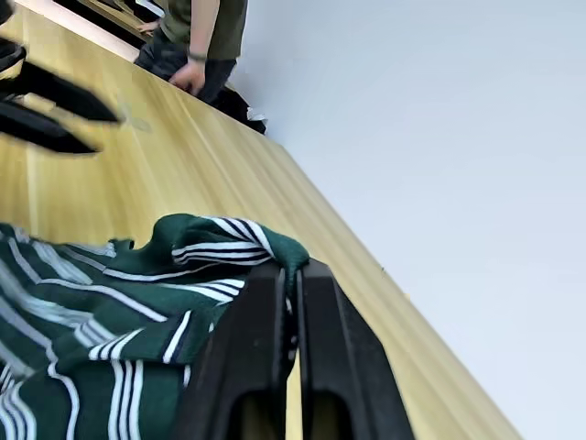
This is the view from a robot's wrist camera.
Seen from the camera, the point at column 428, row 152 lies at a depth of 74.1 cm.
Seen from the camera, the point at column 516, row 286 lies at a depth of 60.9 cm.
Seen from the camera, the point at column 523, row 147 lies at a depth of 61.9 cm.
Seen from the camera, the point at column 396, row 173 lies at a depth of 79.2 cm.
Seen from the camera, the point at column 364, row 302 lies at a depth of 58.8 cm.
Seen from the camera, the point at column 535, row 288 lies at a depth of 58.9 cm.
